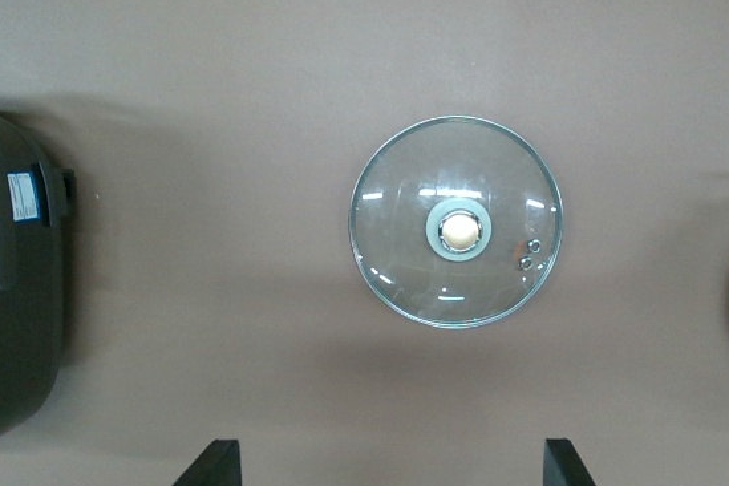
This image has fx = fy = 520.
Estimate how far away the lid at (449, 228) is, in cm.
58.1
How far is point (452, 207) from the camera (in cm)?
55.3
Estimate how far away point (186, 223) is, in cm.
57.8
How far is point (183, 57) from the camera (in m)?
0.546
